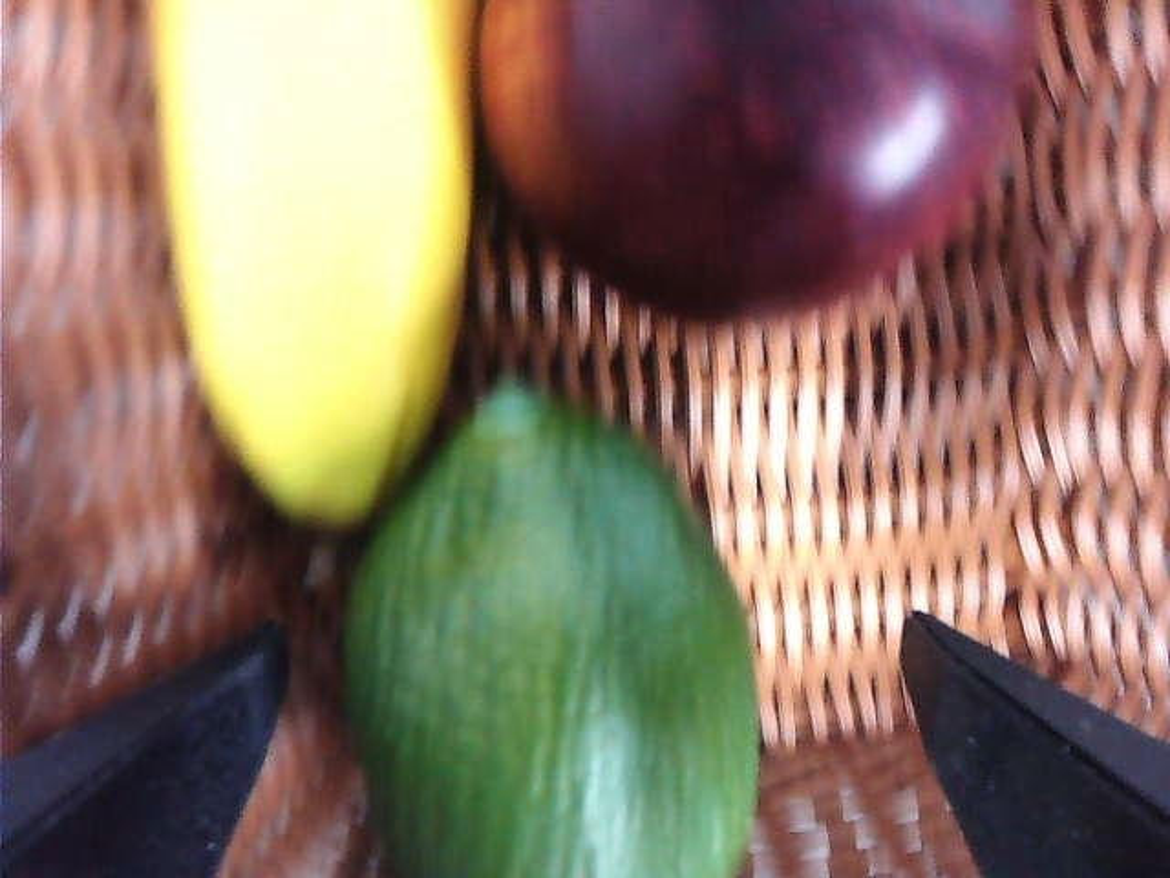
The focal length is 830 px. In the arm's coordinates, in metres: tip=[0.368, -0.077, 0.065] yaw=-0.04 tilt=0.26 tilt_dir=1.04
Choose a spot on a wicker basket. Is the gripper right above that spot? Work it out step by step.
Wicker basket: pixel (878, 476)
Where the gripper would land: (605, 639)
Offset right in the picture ~ 0.058 m
Offset up in the picture ~ 0.017 m
Picture right, in the arm's axes = (cos(yaw), sin(yaw)) = (cos(-0.04), sin(-0.04)) = (0.999, -0.040)
Picture up, in the arm's axes = (-sin(yaw), cos(yaw)) = (0.040, 0.999)
Move = offset right * picture right + offset up * picture up = 0.058 * (0.999, -0.040) + 0.017 * (0.040, 0.999) = (0.059, 0.015) m
Goal = tip + move = (0.368, -0.077) + (0.059, 0.015) = (0.427, -0.062) m
Distance to move = sqrt(0.059**2 + 0.015**2) = 0.061 m
Lined up (within 0.02 m)? 0.061 >= 0.02, so no
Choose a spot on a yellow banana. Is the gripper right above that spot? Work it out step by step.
Yellow banana: pixel (313, 240)
Where the gripper would land: (605, 639)
Offset right in the picture ~ -0.037 m
Offset up in the picture ~ 0.057 m
Picture right, in the arm's axes = (cos(yaw), sin(yaw)) = (cos(-0.04), sin(-0.04)) = (0.999, -0.040)
Picture up, in the arm's axes = (-sin(yaw), cos(yaw)) = (0.040, 0.999)
Move = offset right * picture right + offset up * picture up = -0.037 * (0.999, -0.040) + 0.057 * (0.040, 0.999) = (-0.035, 0.058) m
Goal = tip + move = (0.368, -0.077) + (-0.035, 0.058) = (0.333, -0.019) m
Distance to move = sqrt((-0.035)**2 + 0.058**2) = 0.068 m
Lined up (within 0.02 m)? 0.068 >= 0.02, so no
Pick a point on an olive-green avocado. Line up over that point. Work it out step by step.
Olive-green avocado: pixel (551, 641)
Where the gripper would land: (605, 639)
Offset right in the picture ~ -0.009 m
Offset up in the picture ~ 0.009 m
Picture right, in the arm's axes = (cos(yaw), sin(yaw)) = (cos(-0.04), sin(-0.04)) = (0.999, -0.040)
Picture up, in the arm's axes = (-sin(yaw), cos(yaw)) = (0.040, 0.999)
Move = offset right * picture right + offset up * picture up = -0.009 * (0.999, -0.040) + 0.009 * (0.040, 0.999) = (-0.009, 0.009) m
Goal = tip + move = (0.368, -0.077) + (-0.009, 0.009) = (0.359, -0.068) m
Distance to move = sqrt((-0.009)**2 + 0.009**2) = 0.013 m
Lined up already (within 0.02 m)? 0.013 < 0.02, so yes
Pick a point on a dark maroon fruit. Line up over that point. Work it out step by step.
Dark maroon fruit: pixel (750, 128)
Where the gripper would land: (605, 639)
Offset right in the picture ~ 0.012 m
Offset up in the picture ~ 0.068 m
Picture right, in the arm's axes = (cos(yaw), sin(yaw)) = (cos(-0.04), sin(-0.04)) = (0.999, -0.040)
Picture up, in the arm's axes = (-sin(yaw), cos(yaw)) = (0.040, 0.999)
Move = offset right * picture right + offset up * picture up = 0.012 * (0.999, -0.040) + 0.068 * (0.040, 0.999) = (0.015, 0.067) m
Goal = tip + move = (0.368, -0.077) + (0.015, 0.067) = (0.383, -0.010) m
Distance to move = sqrt(0.015**2 + 0.067**2) = 0.069 m
Lined up already (within 0.02 m)? 0.069 >= 0.02, so no
